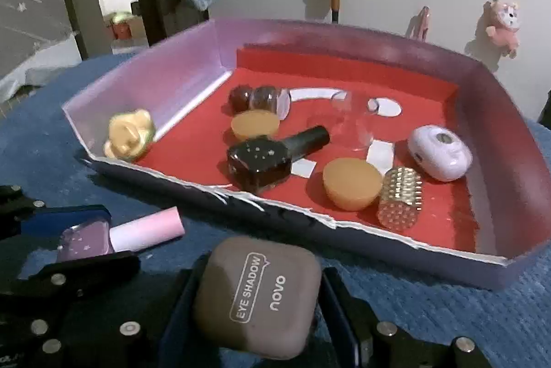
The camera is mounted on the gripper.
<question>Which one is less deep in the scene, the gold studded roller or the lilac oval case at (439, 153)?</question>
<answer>The gold studded roller</answer>
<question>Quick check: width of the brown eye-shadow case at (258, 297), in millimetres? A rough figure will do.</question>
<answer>46mm</answer>
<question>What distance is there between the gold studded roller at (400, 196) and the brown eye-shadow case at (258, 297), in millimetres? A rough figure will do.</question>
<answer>96mm</answer>
